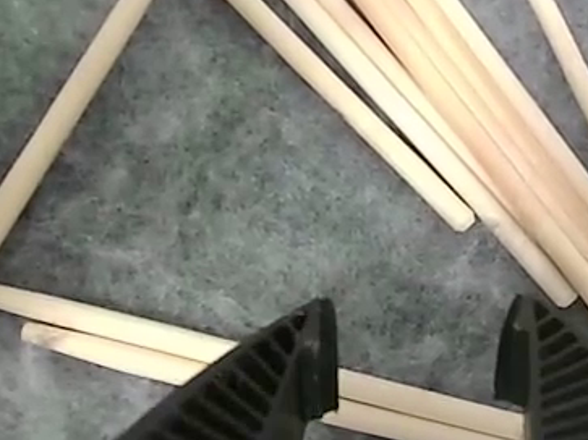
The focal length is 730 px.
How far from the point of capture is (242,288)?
160 millimetres

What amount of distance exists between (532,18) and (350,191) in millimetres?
66

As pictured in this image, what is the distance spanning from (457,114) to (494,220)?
0.03 m

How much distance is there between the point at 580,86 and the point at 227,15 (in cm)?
8.6

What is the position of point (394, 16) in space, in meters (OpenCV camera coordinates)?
(0.024, -0.048, 0.170)

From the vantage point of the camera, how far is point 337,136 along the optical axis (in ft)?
0.55

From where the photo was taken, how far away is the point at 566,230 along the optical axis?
0.524 feet

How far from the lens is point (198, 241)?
0.532 feet

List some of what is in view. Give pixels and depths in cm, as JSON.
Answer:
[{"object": "chopsticks", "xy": [392, 38], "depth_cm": 16.8}]

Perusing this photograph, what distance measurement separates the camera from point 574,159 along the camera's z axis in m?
0.16

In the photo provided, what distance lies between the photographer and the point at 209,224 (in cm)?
16.3

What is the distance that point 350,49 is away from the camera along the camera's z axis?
0.17 m

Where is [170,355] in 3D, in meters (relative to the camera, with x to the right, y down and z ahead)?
(-0.024, 0.027, 0.154)

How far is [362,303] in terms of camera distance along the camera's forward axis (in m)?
0.16

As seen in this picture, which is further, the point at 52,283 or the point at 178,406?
the point at 52,283

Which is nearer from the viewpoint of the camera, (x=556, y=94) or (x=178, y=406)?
(x=178, y=406)

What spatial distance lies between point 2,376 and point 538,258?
0.373 feet

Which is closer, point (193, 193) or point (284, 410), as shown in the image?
point (284, 410)
